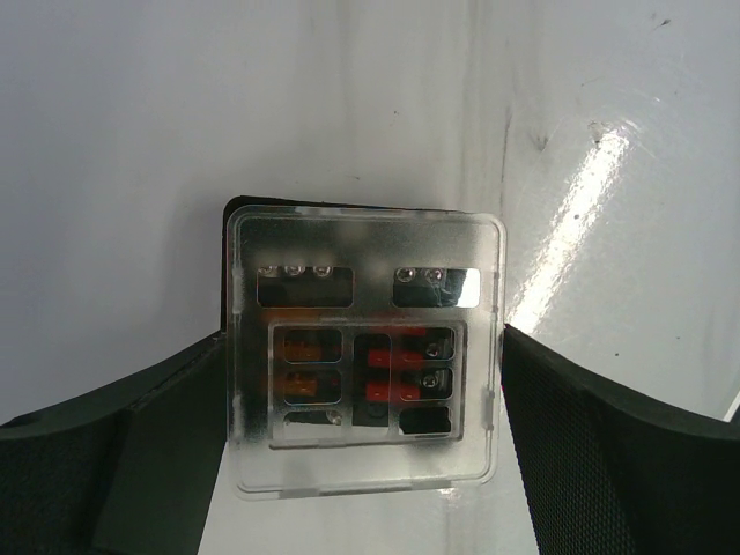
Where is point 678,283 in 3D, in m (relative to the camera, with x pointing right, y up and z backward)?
(0.134, -0.002, -0.195)

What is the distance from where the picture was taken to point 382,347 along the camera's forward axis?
0.466 feet

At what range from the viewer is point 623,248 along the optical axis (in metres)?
0.191

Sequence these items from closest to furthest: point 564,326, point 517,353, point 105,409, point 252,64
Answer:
point 105,409 → point 517,353 → point 252,64 → point 564,326

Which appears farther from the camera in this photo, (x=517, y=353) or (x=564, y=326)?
(x=564, y=326)

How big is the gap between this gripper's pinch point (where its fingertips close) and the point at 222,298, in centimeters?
5.6

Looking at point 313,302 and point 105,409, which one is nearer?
point 105,409

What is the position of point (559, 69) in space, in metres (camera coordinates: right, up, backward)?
(0.075, 0.083, -0.178)

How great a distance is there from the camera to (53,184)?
176mm

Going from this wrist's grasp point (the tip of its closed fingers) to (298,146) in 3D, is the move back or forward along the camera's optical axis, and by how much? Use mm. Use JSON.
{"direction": "forward", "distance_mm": 29}

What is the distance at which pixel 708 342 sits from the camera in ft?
0.655

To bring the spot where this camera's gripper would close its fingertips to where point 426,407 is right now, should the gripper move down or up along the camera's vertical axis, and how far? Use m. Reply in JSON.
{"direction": "down", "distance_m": 0.023}

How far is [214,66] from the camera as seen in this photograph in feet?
0.565

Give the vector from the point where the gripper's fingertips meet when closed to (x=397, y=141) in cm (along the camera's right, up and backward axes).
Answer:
(1.7, 7.3, -3.0)

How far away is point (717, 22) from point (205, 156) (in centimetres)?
20.9

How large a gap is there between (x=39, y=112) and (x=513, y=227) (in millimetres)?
192

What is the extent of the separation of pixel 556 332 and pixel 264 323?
128mm

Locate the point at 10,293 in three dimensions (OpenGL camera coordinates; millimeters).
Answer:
(-146, -6, -183)

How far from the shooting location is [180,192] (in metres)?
0.179

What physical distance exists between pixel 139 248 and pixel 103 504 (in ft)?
0.417

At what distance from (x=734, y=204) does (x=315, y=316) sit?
18.4 cm

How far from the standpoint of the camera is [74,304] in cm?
18.4

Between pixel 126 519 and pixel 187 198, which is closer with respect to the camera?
pixel 126 519

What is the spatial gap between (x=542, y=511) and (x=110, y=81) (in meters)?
0.203

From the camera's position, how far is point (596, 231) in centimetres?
18.9

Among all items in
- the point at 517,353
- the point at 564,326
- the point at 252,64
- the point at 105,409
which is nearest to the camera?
the point at 105,409

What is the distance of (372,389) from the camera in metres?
0.142
